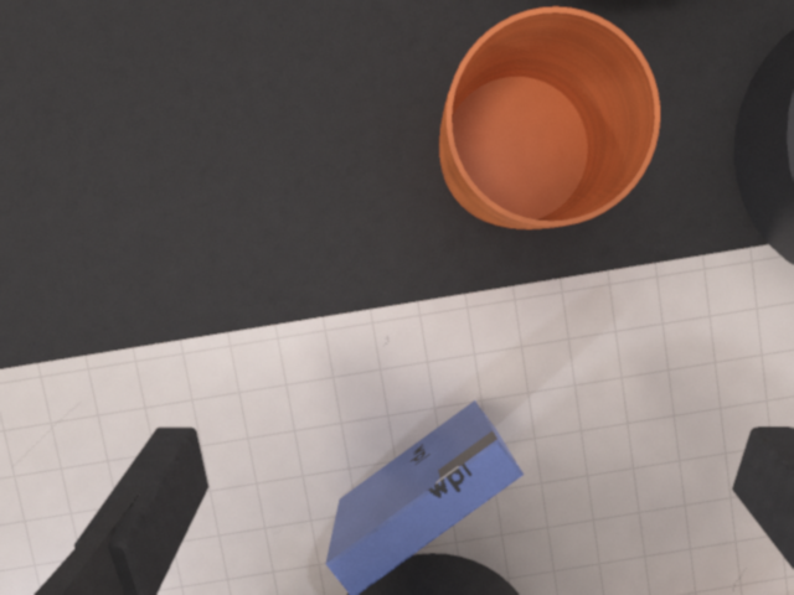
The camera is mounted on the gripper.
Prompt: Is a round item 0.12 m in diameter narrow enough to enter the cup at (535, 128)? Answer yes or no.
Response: no

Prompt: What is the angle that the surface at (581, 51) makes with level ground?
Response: 88°

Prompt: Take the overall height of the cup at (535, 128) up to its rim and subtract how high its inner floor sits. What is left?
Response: 0.04 m

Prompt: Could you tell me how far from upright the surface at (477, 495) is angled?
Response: 90°

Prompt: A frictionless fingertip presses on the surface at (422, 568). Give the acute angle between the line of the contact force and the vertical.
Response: 85°

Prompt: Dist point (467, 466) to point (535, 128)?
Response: 0.11 m

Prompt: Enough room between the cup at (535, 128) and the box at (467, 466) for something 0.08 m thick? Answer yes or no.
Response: no

